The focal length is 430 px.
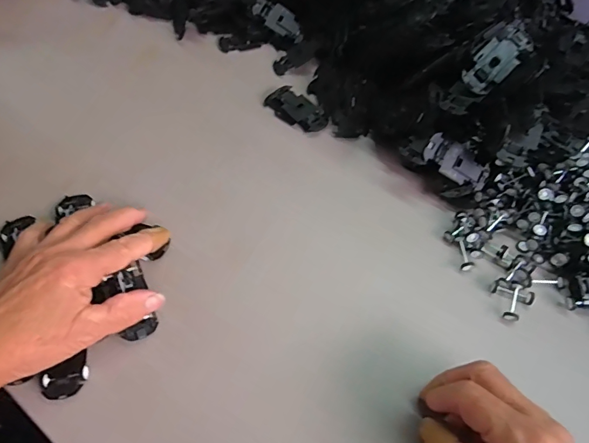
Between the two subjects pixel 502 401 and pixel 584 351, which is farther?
pixel 584 351

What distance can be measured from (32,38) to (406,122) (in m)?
0.439

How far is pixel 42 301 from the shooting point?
272 millimetres

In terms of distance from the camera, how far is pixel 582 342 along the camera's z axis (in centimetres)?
32.6

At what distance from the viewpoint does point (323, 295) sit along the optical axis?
0.357 metres

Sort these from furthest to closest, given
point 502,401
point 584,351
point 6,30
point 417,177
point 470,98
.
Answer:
point 6,30
point 417,177
point 470,98
point 584,351
point 502,401

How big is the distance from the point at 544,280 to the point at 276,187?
0.776 feet

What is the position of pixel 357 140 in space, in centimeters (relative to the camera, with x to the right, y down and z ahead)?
(6.3, -8.0, 42.4)

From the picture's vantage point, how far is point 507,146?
350 millimetres

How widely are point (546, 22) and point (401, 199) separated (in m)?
0.204

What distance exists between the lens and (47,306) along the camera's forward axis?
0.273m

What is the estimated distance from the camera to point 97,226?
12.88 inches

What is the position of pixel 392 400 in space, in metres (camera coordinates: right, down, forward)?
(0.070, 0.126, 0.304)

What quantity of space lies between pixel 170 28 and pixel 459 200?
38.4 centimetres

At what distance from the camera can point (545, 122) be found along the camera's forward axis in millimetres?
354

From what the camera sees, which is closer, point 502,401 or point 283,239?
point 502,401

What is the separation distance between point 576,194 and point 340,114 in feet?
0.709

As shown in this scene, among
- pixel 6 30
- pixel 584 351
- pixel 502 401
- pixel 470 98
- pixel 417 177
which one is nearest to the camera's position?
pixel 502 401

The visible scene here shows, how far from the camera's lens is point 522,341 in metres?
0.326

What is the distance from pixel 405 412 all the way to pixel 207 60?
0.400 metres

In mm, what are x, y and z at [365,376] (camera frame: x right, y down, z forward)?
(53, 116, 320)

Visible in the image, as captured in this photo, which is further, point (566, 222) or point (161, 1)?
point (161, 1)

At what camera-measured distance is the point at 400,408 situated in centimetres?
29.9
